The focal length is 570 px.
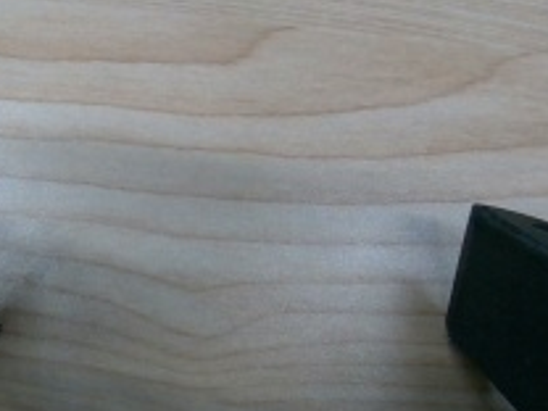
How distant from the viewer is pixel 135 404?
0.299 feet

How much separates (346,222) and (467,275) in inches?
1.05

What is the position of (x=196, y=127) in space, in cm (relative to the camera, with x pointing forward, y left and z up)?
(11.9, 1.6, 1.6)

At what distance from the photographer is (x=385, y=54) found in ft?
0.446

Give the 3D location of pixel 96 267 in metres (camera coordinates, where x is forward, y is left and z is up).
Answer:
(0.101, 0.032, -0.011)

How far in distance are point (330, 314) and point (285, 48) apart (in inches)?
2.44

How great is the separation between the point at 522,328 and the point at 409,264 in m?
0.031

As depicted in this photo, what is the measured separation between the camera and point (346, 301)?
106mm

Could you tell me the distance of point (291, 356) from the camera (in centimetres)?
10.0

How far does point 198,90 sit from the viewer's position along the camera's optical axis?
0.123m

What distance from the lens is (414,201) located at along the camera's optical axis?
118mm

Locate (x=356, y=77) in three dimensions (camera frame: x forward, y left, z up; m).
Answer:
(0.131, -0.017, 0.028)

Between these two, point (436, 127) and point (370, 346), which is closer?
point (370, 346)

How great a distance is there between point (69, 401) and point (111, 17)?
0.285 ft

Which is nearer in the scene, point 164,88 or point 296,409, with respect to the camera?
point 296,409

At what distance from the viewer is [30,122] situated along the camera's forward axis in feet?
0.371

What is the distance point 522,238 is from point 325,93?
5.8cm

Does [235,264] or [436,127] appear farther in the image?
[436,127]

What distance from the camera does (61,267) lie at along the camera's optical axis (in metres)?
0.100

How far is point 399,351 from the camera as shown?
0.339ft

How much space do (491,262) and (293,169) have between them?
43mm
